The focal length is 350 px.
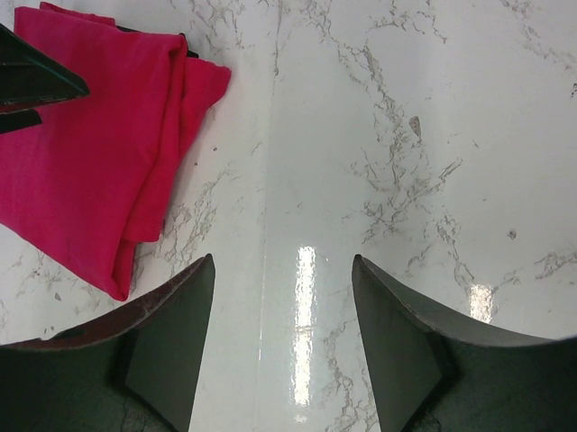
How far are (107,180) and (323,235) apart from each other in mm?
185

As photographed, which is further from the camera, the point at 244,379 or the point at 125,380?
the point at 244,379

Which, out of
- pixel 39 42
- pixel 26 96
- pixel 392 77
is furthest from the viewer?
pixel 39 42

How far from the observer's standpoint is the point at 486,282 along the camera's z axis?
22.6 cm

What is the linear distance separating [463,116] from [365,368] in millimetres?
189

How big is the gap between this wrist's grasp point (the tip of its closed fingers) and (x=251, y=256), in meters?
0.143

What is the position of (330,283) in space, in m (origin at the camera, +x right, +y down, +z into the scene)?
(0.033, 0.050, 0.264)

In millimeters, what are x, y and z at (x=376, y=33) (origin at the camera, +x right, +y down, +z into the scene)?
(67, -137, 262)

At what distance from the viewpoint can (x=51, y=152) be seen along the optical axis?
12.29 inches

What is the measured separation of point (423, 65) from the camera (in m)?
0.249

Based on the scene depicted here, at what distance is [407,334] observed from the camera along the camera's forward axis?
0.272 ft

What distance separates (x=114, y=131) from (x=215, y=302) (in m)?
0.167

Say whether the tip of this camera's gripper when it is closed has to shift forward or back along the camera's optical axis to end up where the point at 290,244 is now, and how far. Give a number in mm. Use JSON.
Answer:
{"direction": "forward", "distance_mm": 128}

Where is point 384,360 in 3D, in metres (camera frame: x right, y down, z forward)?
(0.029, 0.043, 0.104)

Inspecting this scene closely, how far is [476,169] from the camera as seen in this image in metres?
0.232

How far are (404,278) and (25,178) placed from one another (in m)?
0.351

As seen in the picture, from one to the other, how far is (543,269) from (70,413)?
25.0 centimetres

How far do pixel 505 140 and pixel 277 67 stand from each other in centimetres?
17.9

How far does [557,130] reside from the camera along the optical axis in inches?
8.54

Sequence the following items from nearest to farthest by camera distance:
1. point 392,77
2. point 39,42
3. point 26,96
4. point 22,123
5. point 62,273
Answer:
point 26,96 < point 392,77 < point 22,123 < point 39,42 < point 62,273

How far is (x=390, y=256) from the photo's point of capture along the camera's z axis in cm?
24.9

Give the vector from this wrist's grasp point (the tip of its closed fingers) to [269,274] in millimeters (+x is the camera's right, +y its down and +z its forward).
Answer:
(-12, 25, 134)

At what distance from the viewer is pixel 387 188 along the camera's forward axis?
0.830 feet

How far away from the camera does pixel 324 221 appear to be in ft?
0.881

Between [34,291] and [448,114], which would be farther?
[34,291]

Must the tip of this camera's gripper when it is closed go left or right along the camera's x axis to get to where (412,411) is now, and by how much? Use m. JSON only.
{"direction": "right", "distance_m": 0.031}

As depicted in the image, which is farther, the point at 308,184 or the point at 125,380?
the point at 308,184
